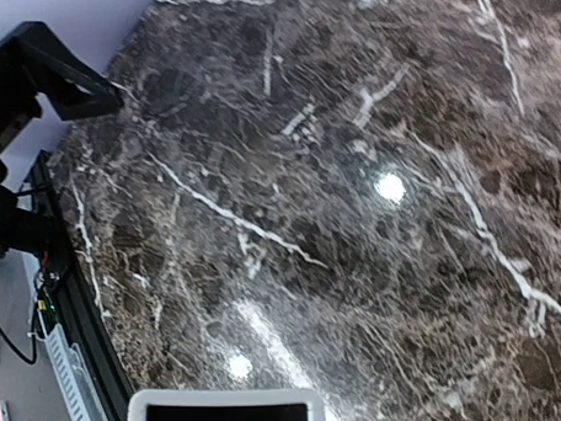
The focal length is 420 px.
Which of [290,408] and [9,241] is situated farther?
[9,241]

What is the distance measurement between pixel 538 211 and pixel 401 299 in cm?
11.2

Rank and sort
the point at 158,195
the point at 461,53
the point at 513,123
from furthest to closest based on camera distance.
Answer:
the point at 158,195 > the point at 461,53 > the point at 513,123

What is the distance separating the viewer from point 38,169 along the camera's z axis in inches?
26.97

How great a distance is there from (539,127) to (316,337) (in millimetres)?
224

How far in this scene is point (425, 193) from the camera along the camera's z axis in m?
0.294

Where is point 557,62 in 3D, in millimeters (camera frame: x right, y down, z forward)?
(210, -107, 256)

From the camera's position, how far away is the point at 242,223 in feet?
1.248

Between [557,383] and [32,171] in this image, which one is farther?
[32,171]

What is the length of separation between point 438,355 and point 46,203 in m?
0.612

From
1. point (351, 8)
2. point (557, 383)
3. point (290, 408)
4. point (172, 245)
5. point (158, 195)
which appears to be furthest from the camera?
point (158, 195)

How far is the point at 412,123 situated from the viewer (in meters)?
0.314

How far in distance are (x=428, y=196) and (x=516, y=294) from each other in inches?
3.69

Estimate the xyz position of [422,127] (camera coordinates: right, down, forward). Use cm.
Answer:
(11.0, -6.3, 30.9)

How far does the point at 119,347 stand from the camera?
42.7 cm

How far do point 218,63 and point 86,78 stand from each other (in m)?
0.296

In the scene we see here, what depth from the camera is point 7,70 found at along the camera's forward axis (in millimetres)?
195

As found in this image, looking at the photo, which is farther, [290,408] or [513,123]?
[513,123]

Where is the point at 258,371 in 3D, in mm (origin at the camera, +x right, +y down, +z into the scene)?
(-15, 131, 328)

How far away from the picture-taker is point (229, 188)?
40.1 centimetres

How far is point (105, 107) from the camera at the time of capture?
0.206 meters

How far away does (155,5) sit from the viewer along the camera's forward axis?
0.606 meters

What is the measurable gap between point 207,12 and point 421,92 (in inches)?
13.05
